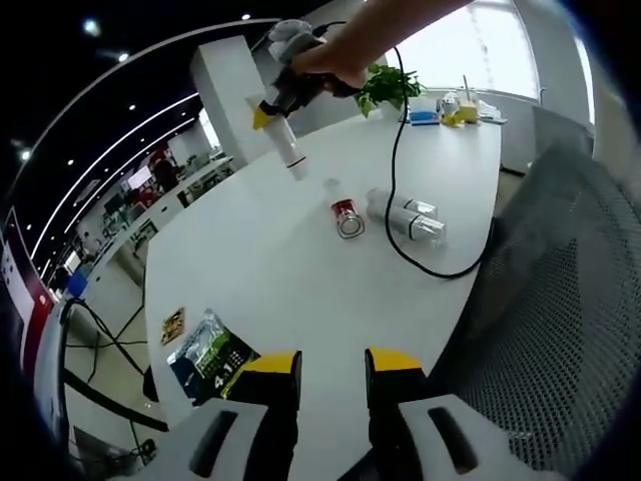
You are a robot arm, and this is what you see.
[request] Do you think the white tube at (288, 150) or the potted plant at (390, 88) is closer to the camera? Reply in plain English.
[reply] Comparing the white tube at (288, 150) and the potted plant at (390, 88), the smaller distance from the camera belongs to the white tube.
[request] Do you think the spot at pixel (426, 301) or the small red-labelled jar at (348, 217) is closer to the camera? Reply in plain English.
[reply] Comparing the spot at pixel (426, 301) and the small red-labelled jar at (348, 217), the smaller distance from the camera belongs to the spot at pixel (426, 301).
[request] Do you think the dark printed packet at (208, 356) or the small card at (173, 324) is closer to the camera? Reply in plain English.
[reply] Comparing the dark printed packet at (208, 356) and the small card at (173, 324), the smaller distance from the camera belongs to the dark printed packet.
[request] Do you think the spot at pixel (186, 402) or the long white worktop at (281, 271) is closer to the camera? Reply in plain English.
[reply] Comparing the spot at pixel (186, 402) and the long white worktop at (281, 271), the smaller distance from the camera belongs to the spot at pixel (186, 402).
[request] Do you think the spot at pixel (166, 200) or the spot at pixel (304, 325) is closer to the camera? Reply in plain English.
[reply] Comparing the spot at pixel (166, 200) and the spot at pixel (304, 325), the smaller distance from the camera belongs to the spot at pixel (304, 325).
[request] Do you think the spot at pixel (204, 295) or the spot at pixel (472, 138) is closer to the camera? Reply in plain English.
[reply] Comparing the spot at pixel (204, 295) and the spot at pixel (472, 138), the smaller distance from the camera belongs to the spot at pixel (204, 295).
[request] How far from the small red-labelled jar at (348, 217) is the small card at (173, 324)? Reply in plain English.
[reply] The distance from the small card at (173, 324) to the small red-labelled jar at (348, 217) is 34.6 cm.
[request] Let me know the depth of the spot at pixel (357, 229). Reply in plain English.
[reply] Measured from the camera, the spot at pixel (357, 229) is 30.7 cm away.
